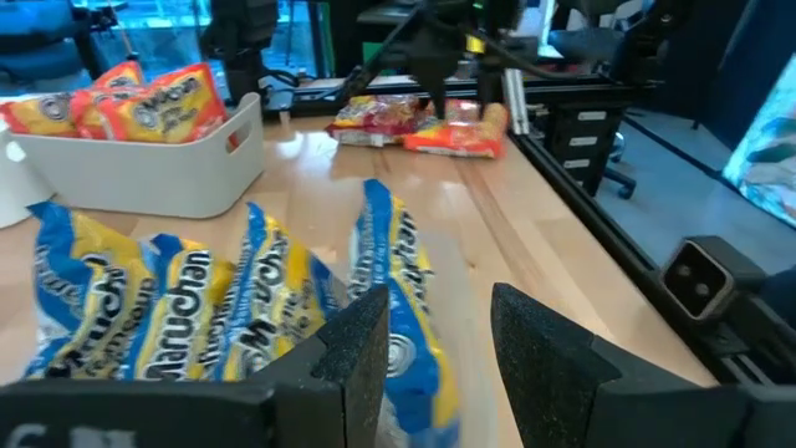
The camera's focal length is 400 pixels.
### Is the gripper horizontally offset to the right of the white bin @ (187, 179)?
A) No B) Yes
B) Yes

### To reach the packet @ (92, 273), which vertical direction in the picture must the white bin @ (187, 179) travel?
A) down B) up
A) down

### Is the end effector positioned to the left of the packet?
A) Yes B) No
B) No

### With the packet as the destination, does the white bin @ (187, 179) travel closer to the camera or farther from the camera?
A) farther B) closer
B) closer

